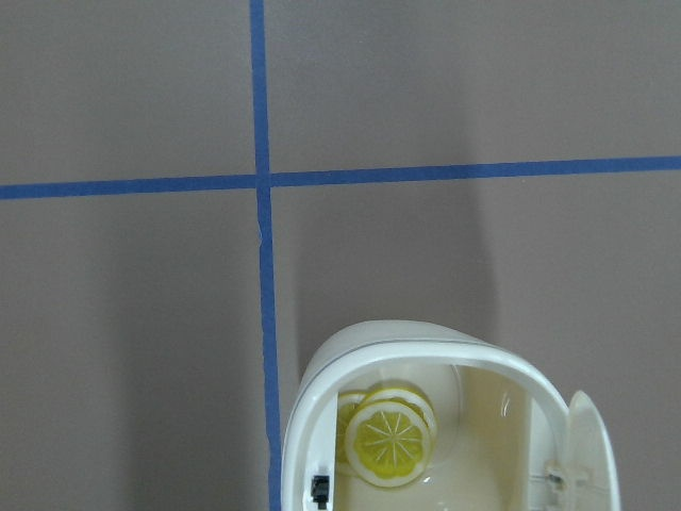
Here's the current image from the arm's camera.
1. Width of the lemon seen at [388, 442] please. I need it in inches.
2.3 inches
2. Depth reading at the lemon seen at [388, 442]? I need it in inches.
13.1 inches
